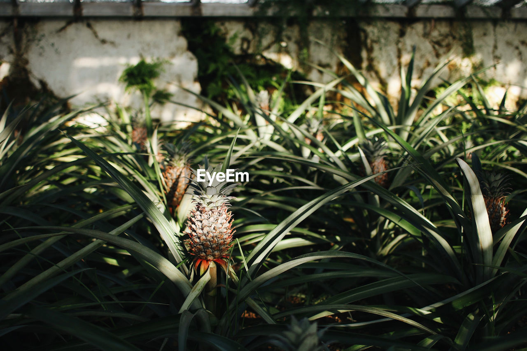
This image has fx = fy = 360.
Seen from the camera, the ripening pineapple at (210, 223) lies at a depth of 777 mm.
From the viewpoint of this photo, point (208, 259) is 800 mm away.
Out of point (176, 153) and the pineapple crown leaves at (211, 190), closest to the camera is the pineapple crown leaves at (211, 190).
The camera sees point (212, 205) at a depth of 791 mm.
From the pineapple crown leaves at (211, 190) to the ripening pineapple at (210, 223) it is 70 mm.
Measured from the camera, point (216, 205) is 794 mm away.
